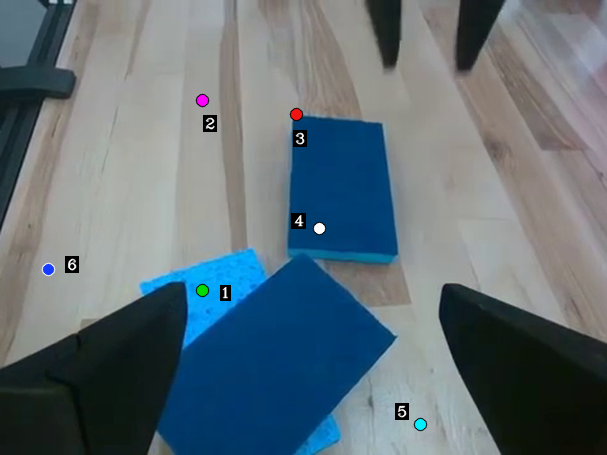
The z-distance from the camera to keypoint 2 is 309 millimetres.
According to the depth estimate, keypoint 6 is 223 millimetres from the camera.
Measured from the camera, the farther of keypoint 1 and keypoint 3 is keypoint 3.
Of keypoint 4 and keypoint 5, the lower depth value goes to keypoint 5.
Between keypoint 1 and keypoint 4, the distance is 76 millimetres.
